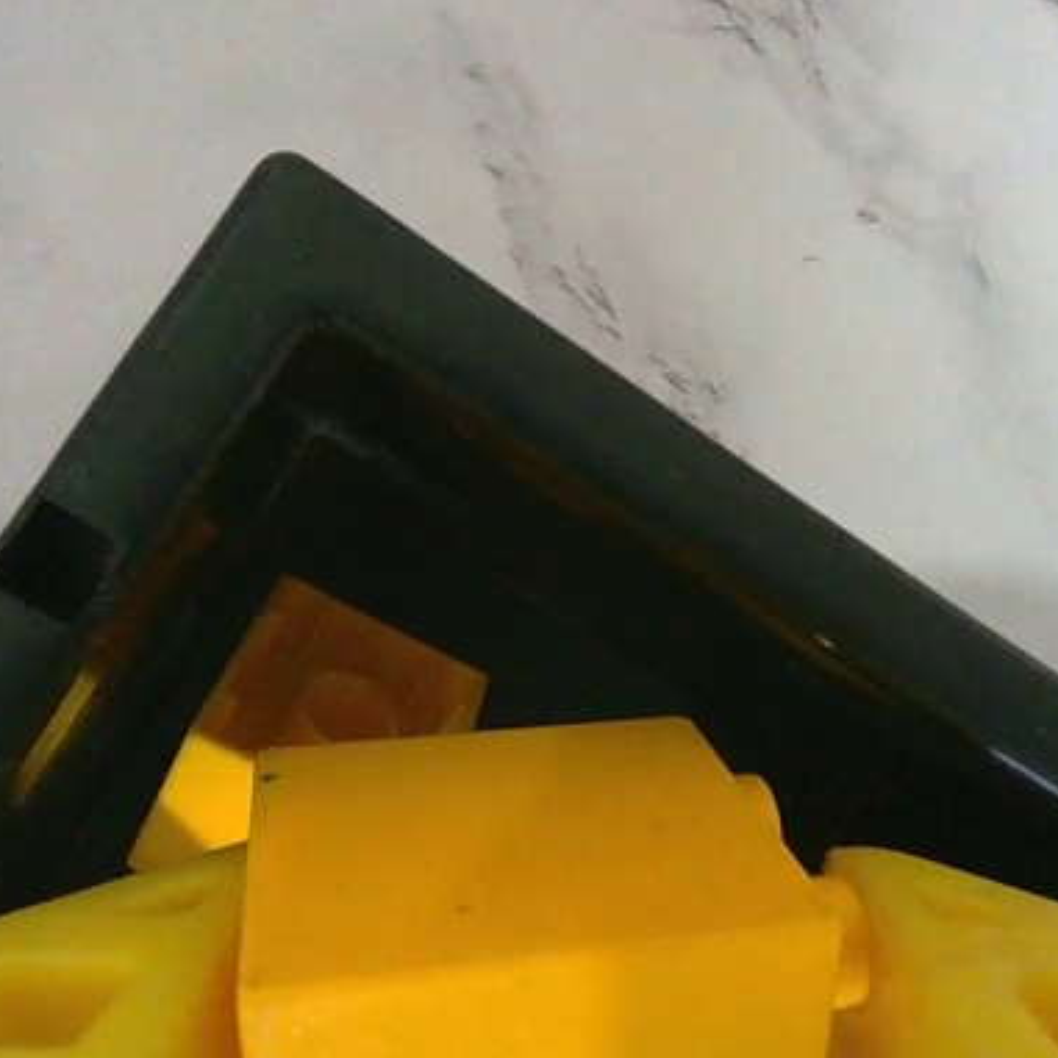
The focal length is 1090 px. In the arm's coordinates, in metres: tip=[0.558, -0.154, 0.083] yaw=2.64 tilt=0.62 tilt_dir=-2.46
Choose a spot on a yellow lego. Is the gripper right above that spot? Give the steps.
Yellow lego: at (534, 962)
Where the gripper would land: (565, 906)
Offset right in the image ≈ -0.010 m
Offset up in the image ≈ 0.005 m (as if seen from straight overhead; perspective puts the point's pixel below the landing spot)
Image right, in the arm's axes = (cos(yaw), sin(yaw)) = (cos(2.64), sin(2.64)) = (-0.877, 0.481)
Image up, in the arm's axes = (-sin(yaw), cos(yaw)) = (-0.481, -0.877)
Move = offset right * image right + offset up * image up = -0.010 * (-0.877, 0.481) + 0.005 * (-0.481, -0.877) = (0.006, -0.009) m
New position = tip + move = (0.558, -0.154) + (0.006, -0.009) = (0.564, -0.163) m
Distance to move = sqrt(0.006^2 + (-0.009)^2) = 0.011 m
Lined up (within 0.02 m)? 0.011 < 0.02, so yes
